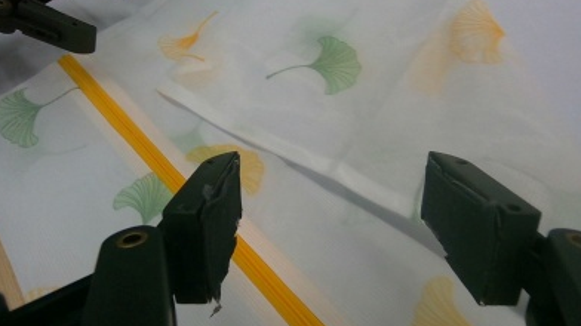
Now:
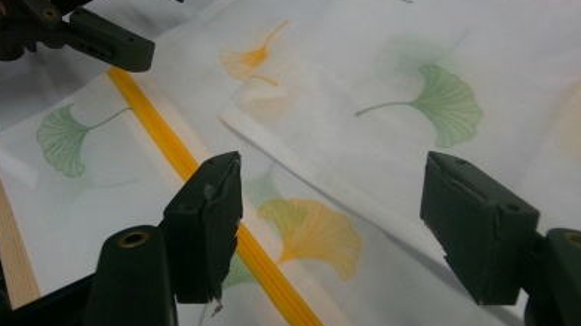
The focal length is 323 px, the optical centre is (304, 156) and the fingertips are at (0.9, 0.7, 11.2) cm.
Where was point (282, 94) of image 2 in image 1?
[209, 67]
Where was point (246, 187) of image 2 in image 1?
[178, 141]
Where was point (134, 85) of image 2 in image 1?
[81, 69]
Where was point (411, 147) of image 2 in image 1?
[308, 97]
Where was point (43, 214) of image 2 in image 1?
[1, 180]
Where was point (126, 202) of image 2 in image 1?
[77, 164]
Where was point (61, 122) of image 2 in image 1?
[15, 103]
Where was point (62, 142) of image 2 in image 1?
[17, 120]
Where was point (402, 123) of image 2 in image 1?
[302, 80]
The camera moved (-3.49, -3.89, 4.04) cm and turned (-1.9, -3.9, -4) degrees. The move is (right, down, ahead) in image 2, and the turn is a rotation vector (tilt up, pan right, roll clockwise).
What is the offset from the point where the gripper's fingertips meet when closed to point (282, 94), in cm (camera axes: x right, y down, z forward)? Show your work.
Match in image 1: (209, 67)
Lens distortion: small
Corrected for the turn = (209, 67) rotated by (1.9, 3.9, 4) degrees = (238, 51)
Shift in x = 238 - 282 = -44 px
Pixels from centre = 238 - 304 = -66 px
Depth = (focal length · move right - pixels from centre · move ahead) / shift = (323 · (-3.49) - (-66) · 4.04) / (-44) = (-1127.27 - (-266.64)) / (-44) = -860.63 / (-44) = 19.6 cm
Right of the camera = (x - centre x) · depth / focal length = (282 - 304) · 19.6 / 323 = -1.3 cm
Down from the camera = (y - centre y) · depth / focal length = (94 - 156) · 19.6 / 323 = -3.8 cm
Offset = (right, down, depth) - fingertips = (-1.3, -3.8, 19.6) - (0.9, 0.7, 11.2) = (-2.2, -4.5, 8.4) cm
Between the fingers? no
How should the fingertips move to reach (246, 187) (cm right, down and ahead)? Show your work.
Match in image 1: (178, 141)
Lens distortion: small
Corrected for the turn = (178, 141) rotated by (1.9, 3.9, 4) degrees = (204, 123)
Shift in y = 123 - 187 = -64 px
Pixels from centre = 123 - 156 = -33 px
Depth = (focal length · move down - pixels from centre · move ahead) / shift = (323 · (-3.89) - (-33) · 4.04) / (-64) = (-1256.47 - (-133.32)) / (-64) = -1123.15 / (-64) = 17.5 cm
Right of the camera = (x - centre x) · depth / focal length = (246 - 304) · 17.5 / 323 = -3.1 cm
Down from the camera = (y - centre y) · depth / focal length = (187 - 156) · 17.5 / 323 = 1.7 cm
Offset = (right, down, depth) - fingertips = (-3.1, 1.7, 17.5) - (0.9, 0.7, 11.2) = (-4.0, 1.0, 6.3) cm
Between the fingers? no
